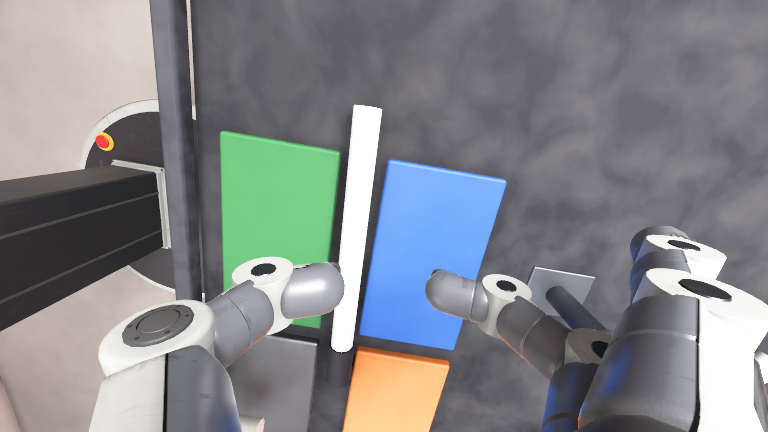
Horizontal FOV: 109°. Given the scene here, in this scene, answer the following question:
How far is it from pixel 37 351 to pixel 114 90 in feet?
4.557

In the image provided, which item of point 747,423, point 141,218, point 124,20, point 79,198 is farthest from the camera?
point 124,20

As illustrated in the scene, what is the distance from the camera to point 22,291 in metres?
0.491

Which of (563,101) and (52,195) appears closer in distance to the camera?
(563,101)

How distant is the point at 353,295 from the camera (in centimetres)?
24.9

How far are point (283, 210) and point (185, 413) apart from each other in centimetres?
18.9

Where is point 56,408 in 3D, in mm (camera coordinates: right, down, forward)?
(-1742, 1024, 1459)

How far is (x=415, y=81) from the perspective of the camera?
0.696 feet

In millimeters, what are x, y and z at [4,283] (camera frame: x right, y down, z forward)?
(-645, 115, 466)

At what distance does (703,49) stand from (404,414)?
418mm

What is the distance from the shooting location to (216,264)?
271 mm

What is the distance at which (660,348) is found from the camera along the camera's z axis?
5.2 cm

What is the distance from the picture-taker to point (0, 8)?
2.872ft

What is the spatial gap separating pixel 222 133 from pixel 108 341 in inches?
7.17

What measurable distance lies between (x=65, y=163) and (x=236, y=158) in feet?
4.419

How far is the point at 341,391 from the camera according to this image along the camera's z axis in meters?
0.318

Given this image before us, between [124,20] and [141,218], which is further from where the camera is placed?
[124,20]

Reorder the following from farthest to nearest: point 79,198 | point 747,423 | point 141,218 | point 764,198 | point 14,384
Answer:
point 14,384, point 141,218, point 79,198, point 764,198, point 747,423

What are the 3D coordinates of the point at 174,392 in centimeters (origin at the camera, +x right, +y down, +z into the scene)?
(-5.1, 4.3, 6.6)

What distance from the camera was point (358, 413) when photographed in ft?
1.029

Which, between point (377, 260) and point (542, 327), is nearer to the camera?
point (542, 327)

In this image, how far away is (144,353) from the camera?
0.077m

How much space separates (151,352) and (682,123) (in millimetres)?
345
